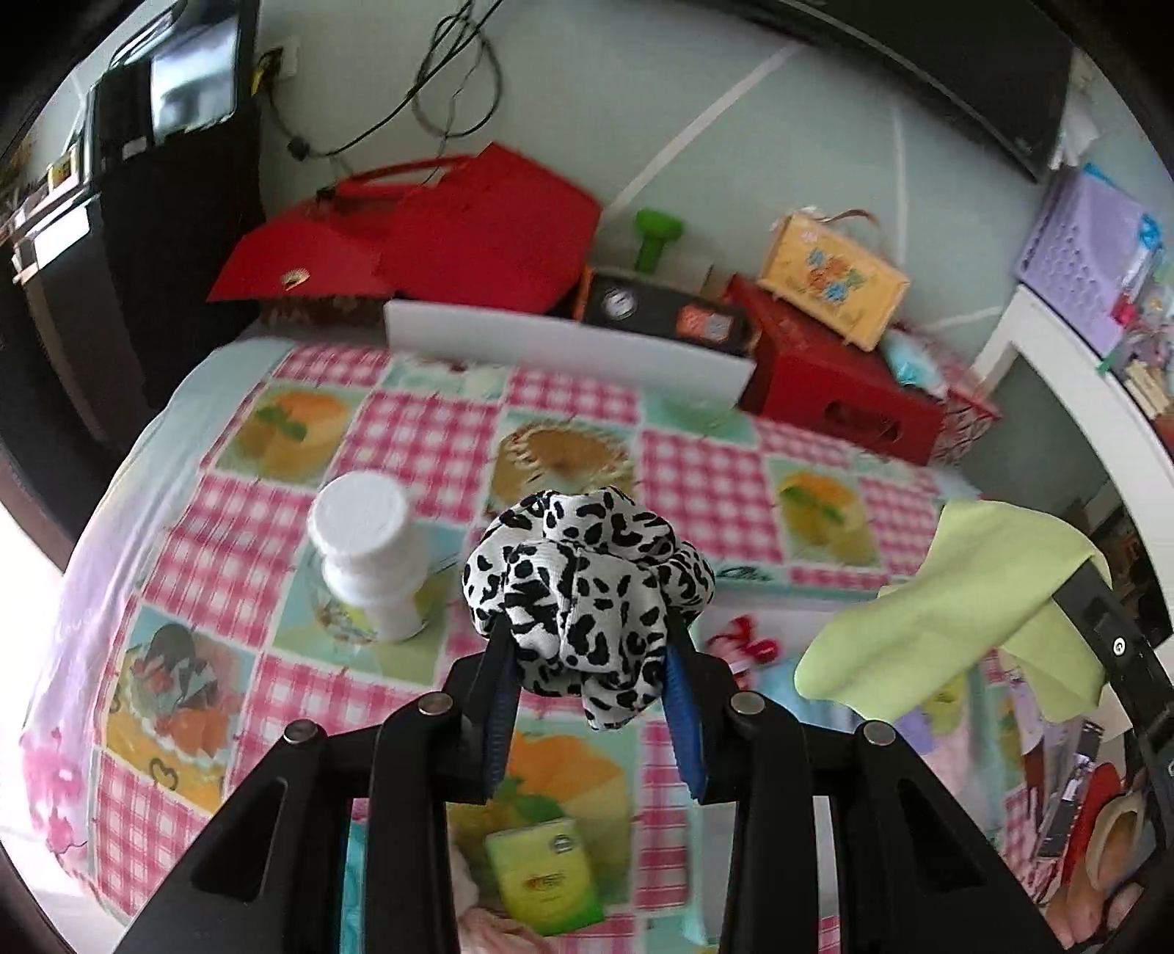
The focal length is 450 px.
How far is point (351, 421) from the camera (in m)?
0.349
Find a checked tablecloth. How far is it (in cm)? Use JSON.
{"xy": [705, 492], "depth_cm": 37.2}
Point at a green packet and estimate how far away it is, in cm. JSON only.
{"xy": [547, 874], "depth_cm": 16.9}
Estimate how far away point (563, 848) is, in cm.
17.9
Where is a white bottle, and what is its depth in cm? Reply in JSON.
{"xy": [371, 558], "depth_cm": 18.2}
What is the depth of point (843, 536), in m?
0.372
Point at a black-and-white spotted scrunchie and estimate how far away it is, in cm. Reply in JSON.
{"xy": [588, 580], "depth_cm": 10.3}
